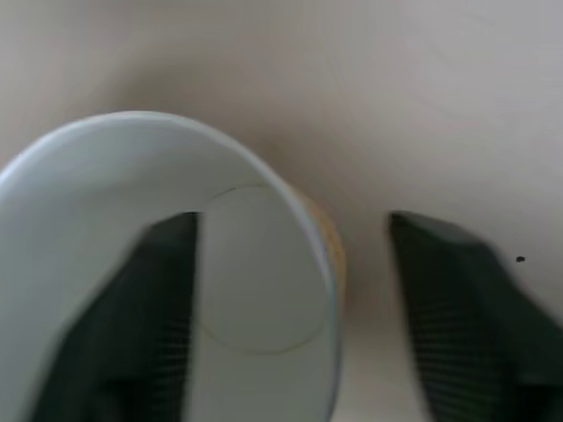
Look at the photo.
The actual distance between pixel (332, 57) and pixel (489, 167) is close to 2.2 in.
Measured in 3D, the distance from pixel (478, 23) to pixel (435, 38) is 0.5 in.
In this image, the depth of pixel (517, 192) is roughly 6.2 in.
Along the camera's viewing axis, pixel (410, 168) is 6.4 in out.
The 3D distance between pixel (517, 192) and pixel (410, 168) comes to 1.2 in.
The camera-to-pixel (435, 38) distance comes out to 6.3 in.
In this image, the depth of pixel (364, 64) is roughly 6.4 in.
